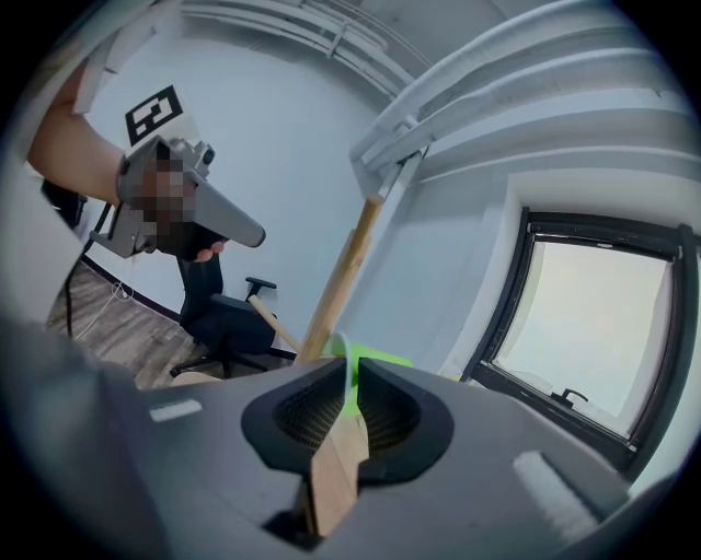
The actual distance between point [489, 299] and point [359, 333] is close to 77.0 cm.
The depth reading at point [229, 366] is 88.1 cm.
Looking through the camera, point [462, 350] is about 57.4 cm away.
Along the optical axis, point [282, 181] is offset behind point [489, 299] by 59.3 cm.
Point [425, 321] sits 69.9 cm from the camera.
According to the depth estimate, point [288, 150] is 114.5 cm from the camera.
